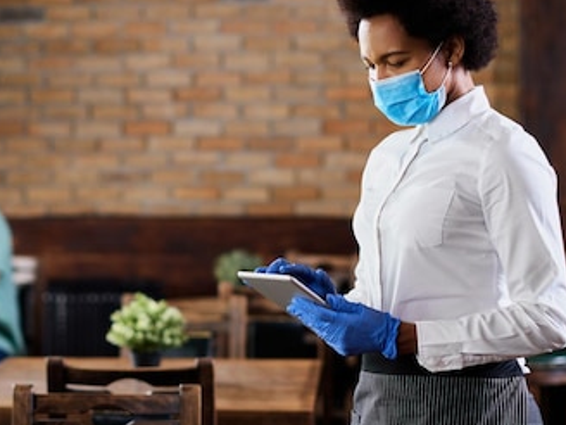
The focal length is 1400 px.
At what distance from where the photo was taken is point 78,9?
7138 mm

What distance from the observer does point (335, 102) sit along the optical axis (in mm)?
7100

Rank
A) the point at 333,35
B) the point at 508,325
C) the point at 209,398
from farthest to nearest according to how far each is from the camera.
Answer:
1. the point at 333,35
2. the point at 209,398
3. the point at 508,325

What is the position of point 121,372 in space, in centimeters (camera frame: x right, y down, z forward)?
(-36, 36, 314)

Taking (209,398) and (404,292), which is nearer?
(404,292)

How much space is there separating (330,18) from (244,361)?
2990 millimetres

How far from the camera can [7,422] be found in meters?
3.76

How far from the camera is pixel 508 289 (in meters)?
2.34

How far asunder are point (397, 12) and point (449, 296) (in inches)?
19.6

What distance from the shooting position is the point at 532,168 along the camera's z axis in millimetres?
2344

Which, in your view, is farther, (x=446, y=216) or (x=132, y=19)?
(x=132, y=19)

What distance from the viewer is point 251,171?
7140 millimetres

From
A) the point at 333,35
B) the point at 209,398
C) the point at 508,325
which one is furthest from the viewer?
the point at 333,35

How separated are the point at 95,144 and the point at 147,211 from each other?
0.44 meters

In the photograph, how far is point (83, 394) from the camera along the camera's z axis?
2911 millimetres

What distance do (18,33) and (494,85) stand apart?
243 centimetres

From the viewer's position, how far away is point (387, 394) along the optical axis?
246cm

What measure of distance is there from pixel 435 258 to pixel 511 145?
23 centimetres

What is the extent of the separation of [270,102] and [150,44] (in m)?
0.68

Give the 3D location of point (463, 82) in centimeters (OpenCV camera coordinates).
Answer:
(32, -23, 250)

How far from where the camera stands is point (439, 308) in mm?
2415

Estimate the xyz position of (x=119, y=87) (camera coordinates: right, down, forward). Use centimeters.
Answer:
(-83, -64, 716)
